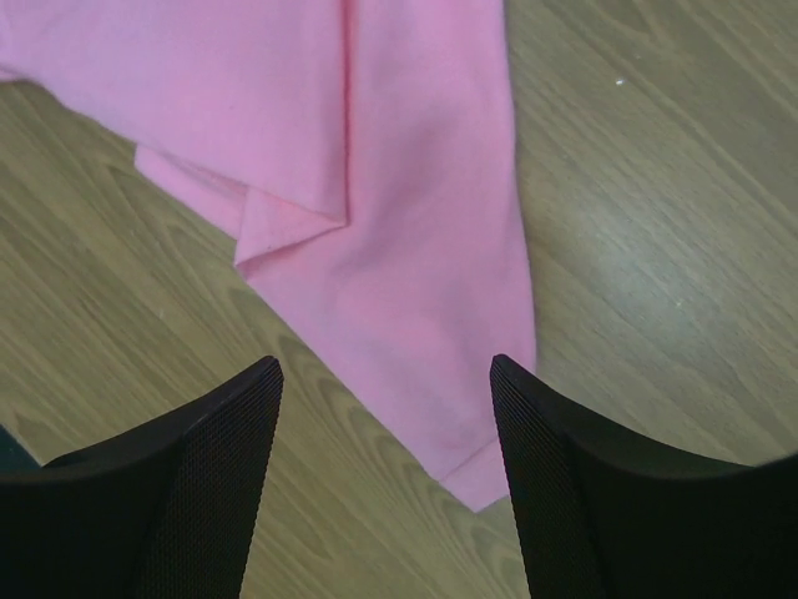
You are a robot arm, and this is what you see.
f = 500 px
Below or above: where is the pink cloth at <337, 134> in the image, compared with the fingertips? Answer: The pink cloth at <337, 134> appears above the fingertips in the image.
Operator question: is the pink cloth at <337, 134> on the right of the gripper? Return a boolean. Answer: false
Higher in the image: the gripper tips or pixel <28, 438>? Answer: The gripper tips are higher in the image.
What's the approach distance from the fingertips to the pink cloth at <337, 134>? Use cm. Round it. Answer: I'd say 11 centimetres.
